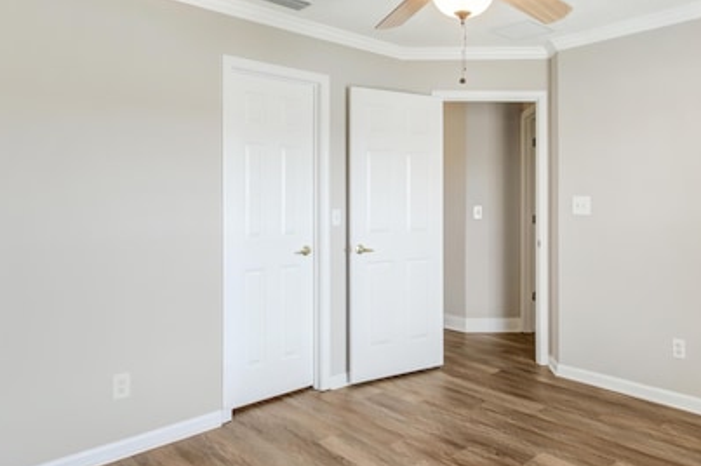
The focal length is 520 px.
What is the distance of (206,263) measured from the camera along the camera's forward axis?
3143mm

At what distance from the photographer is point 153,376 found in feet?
9.84

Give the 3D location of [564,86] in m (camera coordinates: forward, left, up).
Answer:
(3.55, -1.56, 1.07)

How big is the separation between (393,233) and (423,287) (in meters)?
0.49

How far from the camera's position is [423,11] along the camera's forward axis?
10.1 ft

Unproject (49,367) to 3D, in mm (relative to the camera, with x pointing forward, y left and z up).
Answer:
(2714, 1383, -621)

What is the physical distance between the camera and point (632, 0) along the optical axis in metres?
2.77

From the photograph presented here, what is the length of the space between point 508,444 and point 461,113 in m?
3.30

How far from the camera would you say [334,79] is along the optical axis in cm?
361

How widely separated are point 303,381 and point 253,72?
207cm

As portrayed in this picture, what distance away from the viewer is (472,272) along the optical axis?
506cm

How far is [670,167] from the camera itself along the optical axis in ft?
9.93

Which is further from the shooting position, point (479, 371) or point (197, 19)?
point (479, 371)

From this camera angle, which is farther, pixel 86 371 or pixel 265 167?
pixel 265 167

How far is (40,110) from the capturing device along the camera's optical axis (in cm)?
264

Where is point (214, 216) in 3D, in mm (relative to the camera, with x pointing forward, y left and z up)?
(3158, 765, 105)

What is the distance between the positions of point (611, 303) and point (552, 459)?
131 cm

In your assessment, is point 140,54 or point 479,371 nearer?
point 140,54

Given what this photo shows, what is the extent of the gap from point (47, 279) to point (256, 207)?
115cm

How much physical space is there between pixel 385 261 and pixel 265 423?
4.33 feet

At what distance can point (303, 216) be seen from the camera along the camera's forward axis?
3.62 meters
